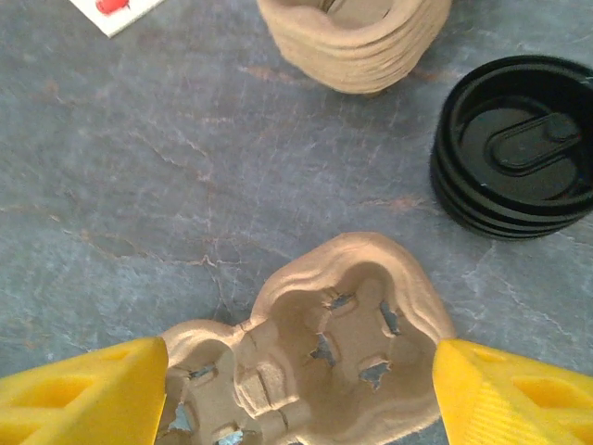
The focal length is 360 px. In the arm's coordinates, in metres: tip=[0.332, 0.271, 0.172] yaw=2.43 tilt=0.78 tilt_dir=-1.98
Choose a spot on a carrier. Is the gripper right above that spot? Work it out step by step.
Carrier: pixel (334, 344)
Where the gripper would land: (367, 336)
Error right in the picture ≈ -0.021 m
Error up in the picture ≈ -0.005 m
Picture right, in the arm's axes = (cos(yaw), sin(yaw)) = (cos(2.43), sin(2.43)) = (-0.757, 0.653)
Picture up, in the arm's axes = (-sin(yaw), cos(yaw)) = (-0.653, -0.757)
Move = error right · picture right + error up · picture up = -0.021 · (-0.757, 0.653) + (-0.005) · (-0.653, -0.757) = (0.019, -0.010) m
Target = tip + move = (0.332, 0.271) + (0.019, -0.010) = (0.351, 0.261) m
Distance to move = √(0.019² + (-0.010)²) = 0.021 m
Lined up (within 0.02 m)? 0.021 ≥ 0.02, so no
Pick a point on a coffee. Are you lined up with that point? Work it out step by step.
Coffee: pixel (514, 149)
Where the gripper would land: (367, 336)
Error right in the picture ≈ 0.088 m
Error up in the picture ≈ 0.096 m
Picture right, in the arm's axes = (cos(yaw), sin(yaw)) = (cos(2.43), sin(2.43)) = (-0.757, 0.653)
Picture up, in the arm's axes = (-sin(yaw), cos(yaw)) = (-0.653, -0.757)
Move = error right · picture right + error up · picture up = 0.088 · (-0.757, 0.653) + 0.096 · (-0.653, -0.757) = (-0.129, -0.015) m
Target = tip + move = (0.332, 0.271) + (-0.129, -0.015) = (0.203, 0.256) m
Distance to move = √((-0.129)² + (-0.015)²) = 0.130 m
Lined up (within 0.02 m)? 0.130 ≥ 0.02, so no
